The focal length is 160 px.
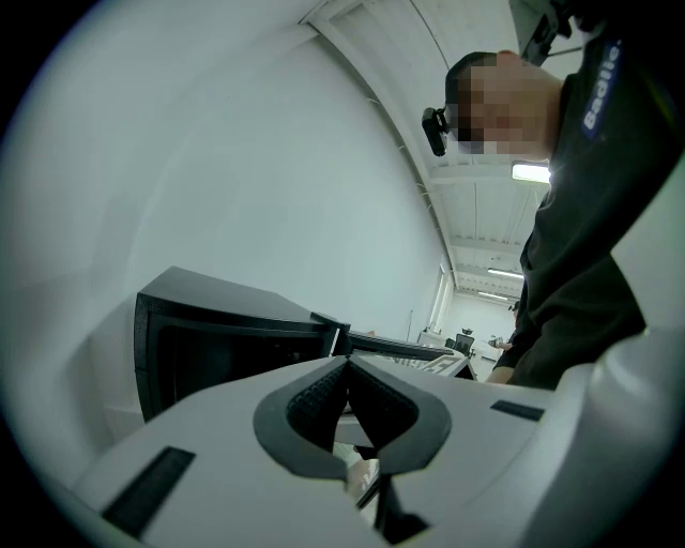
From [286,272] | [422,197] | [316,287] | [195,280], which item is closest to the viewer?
[195,280]

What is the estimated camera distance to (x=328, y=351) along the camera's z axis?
1.167 ft

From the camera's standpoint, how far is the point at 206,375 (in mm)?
387

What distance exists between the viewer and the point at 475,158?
1.340 metres

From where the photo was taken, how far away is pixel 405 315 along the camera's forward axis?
209.6 centimetres

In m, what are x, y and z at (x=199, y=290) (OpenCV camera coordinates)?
(-0.267, 0.029, 0.242)

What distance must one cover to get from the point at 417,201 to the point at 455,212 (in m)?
1.061

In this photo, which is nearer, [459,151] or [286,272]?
[286,272]

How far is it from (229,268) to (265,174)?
462 millimetres

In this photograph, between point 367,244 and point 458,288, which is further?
point 458,288

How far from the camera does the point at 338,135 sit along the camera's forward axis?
91.0 cm

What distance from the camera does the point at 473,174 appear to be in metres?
1.417

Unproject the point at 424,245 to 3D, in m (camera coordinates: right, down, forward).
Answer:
(1.237, -0.453, 2.288)

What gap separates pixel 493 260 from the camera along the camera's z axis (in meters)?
2.988

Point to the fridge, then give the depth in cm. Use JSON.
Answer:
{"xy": [215, 344], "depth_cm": 41.5}

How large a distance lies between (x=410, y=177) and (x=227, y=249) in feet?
6.821

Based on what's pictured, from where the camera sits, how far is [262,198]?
0.664m

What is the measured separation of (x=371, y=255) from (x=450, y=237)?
9.432ft
